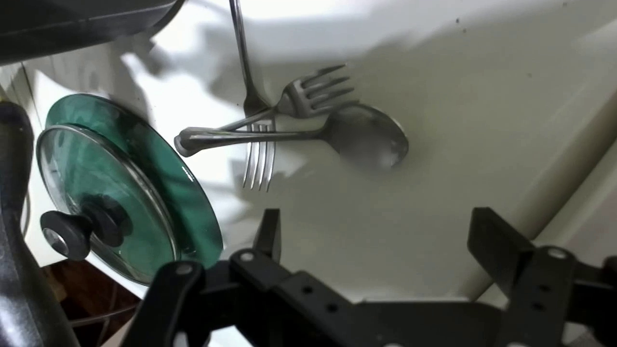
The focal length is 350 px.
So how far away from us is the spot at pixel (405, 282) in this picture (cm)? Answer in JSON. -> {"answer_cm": 25}
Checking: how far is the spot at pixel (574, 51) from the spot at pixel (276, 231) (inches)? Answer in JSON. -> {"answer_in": 6}
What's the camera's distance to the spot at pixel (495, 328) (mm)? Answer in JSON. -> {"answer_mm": 83}
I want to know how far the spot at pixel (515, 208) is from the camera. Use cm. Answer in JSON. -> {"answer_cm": 19}
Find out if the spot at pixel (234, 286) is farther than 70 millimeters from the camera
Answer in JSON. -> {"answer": true}
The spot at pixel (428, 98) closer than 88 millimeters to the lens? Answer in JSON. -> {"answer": false}
